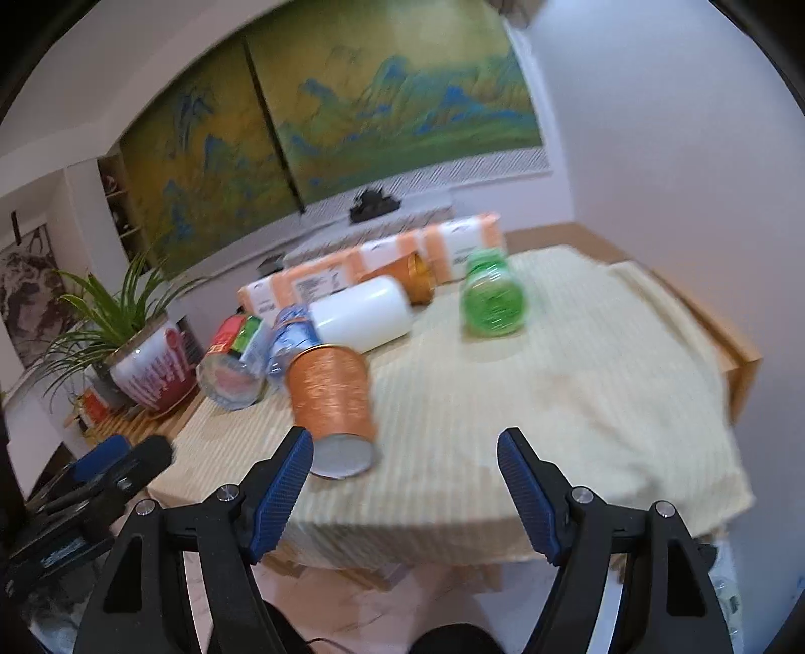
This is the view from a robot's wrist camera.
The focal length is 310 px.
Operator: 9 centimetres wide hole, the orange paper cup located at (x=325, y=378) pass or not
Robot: yes
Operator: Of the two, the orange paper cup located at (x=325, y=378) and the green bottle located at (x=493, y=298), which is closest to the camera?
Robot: orange paper cup
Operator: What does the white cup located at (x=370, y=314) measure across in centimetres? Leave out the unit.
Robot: 9.8
